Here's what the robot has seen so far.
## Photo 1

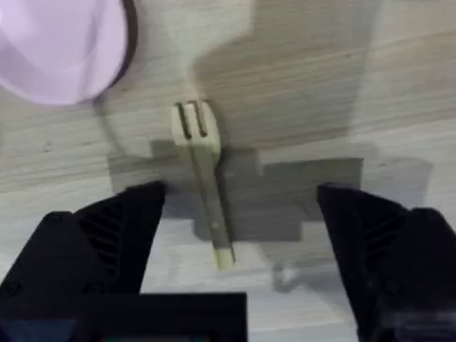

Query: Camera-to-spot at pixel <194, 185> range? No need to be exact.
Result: The camera is 208 mm from the spot at pixel <194, 185>.
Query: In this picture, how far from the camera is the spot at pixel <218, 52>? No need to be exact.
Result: Maybe 174 mm.
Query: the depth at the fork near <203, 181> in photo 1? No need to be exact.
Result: Around 205 mm.
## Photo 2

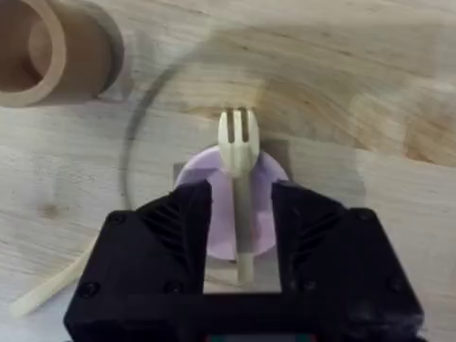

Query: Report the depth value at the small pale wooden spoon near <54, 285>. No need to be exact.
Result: Roughly 254 mm.
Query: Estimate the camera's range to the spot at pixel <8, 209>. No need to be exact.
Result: Maybe 248 mm.
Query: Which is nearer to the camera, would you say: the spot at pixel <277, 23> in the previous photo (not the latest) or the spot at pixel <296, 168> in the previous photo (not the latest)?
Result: The spot at pixel <277, 23> in the previous photo (not the latest) is closest.
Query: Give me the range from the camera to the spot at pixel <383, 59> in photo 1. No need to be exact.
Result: It's about 170 mm away.
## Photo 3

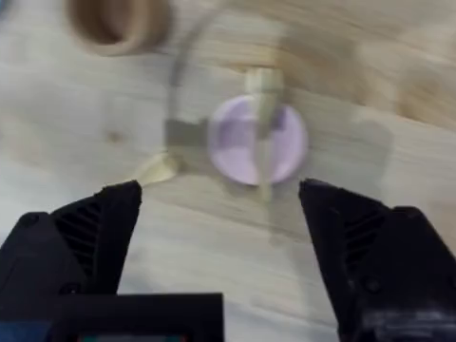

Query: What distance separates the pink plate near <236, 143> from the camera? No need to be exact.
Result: Estimated at 302 mm.
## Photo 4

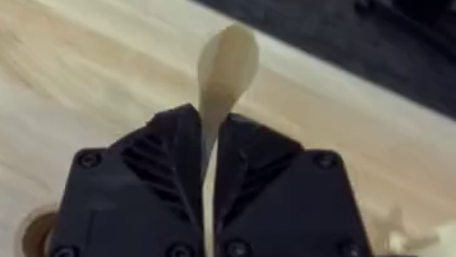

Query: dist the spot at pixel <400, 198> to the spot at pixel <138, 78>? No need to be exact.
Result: Estimated: 291 mm.
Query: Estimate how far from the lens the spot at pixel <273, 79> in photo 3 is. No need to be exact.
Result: Maybe 281 mm.
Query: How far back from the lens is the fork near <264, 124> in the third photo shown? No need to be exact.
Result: Around 292 mm.
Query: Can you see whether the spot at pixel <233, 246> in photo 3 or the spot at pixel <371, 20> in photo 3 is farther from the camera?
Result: The spot at pixel <233, 246> in photo 3, by depth.
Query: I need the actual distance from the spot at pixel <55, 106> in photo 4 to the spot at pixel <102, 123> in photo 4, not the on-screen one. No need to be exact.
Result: Roughly 53 mm in a straight line.
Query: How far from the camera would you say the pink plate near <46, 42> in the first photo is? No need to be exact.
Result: It's 172 mm away.
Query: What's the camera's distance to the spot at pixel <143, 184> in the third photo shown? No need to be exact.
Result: Estimated at 323 mm.
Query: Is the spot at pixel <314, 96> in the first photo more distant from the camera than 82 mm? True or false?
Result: True.
